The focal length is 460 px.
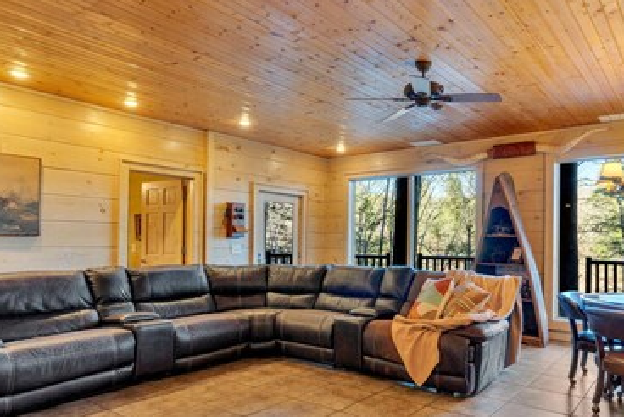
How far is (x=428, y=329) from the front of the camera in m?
3.68

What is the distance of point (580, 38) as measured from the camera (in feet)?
10.1

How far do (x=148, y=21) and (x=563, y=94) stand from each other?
11.9 feet

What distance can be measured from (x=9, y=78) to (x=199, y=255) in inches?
105

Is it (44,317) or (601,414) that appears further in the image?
(44,317)

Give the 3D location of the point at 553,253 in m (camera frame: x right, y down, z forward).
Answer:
(3.02, 0.56, 5.25)

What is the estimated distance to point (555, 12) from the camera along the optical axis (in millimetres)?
2789

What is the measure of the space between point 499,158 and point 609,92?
6.19 feet

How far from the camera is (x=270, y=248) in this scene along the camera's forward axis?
7577 mm

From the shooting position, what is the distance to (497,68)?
12.3 ft

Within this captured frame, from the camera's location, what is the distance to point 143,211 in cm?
718

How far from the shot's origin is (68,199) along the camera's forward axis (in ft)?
18.0

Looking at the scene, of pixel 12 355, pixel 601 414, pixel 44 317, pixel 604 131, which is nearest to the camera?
pixel 601 414

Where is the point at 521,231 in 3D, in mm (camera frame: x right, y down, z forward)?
(2577, 277, 5236)

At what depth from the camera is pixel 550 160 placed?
5367 millimetres

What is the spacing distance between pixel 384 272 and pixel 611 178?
2418mm

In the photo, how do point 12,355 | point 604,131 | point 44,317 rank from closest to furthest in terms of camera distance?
point 12,355, point 44,317, point 604,131

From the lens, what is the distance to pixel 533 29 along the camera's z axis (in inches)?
120

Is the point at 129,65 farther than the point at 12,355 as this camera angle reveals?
Yes

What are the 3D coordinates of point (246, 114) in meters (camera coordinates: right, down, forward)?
(-0.70, -1.09, 5.73)

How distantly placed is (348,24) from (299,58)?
29.8 inches

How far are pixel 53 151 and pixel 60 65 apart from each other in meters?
1.20
